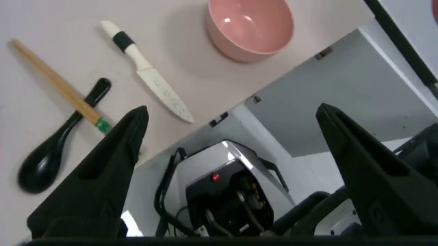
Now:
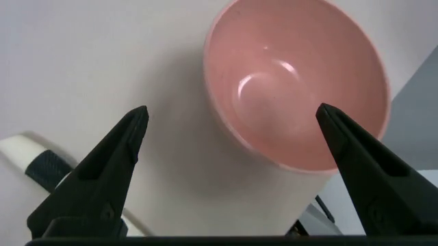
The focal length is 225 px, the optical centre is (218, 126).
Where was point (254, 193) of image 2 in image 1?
[229, 82]
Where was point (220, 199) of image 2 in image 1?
[210, 80]
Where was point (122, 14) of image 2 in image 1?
out of view
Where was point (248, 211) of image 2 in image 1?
[225, 89]
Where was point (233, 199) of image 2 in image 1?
[217, 82]
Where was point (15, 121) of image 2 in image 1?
[105, 16]
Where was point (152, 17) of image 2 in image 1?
out of view
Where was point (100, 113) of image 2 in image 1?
[150, 23]
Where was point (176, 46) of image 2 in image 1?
out of view
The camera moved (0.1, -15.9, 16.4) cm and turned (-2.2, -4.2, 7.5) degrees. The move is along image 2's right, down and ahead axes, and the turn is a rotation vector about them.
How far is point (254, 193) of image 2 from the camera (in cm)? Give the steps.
Same point in image 1: (229, 82)
Lens distortion: small
Without the rotation = (229, 82) rotated by (2.2, 4.2, -7.5) degrees = (239, 71)
Shift in y = 71 − 193 = -122 px
Pixels from centre = 71 − 126 = -55 px
Depth = (focal length × move down − pixels from centre × move ahead) / shift = (225 × (-15.9) − (-55) × 16.4) / (-122) = (-3577.5 − (-902)) / (-122) = -2675.5 / (-122) = 21.9 cm
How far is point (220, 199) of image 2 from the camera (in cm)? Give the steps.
Same point in image 1: (210, 80)
Lens distortion: small
Without the rotation = (210, 80) rotated by (2.2, 4.2, -7.5) degrees = (220, 71)
Shift in y = 71 − 199 = -128 px
Pixels from centre = 71 − 126 = -55 px
Depth = (focal length × move down − pixels from centre × move ahead) / shift = (225 × (-15.9) − (-55) × 16.4) / (-128) = (-3577.5 − (-902)) / (-128) = -2675.5 / (-128) = 20.9 cm
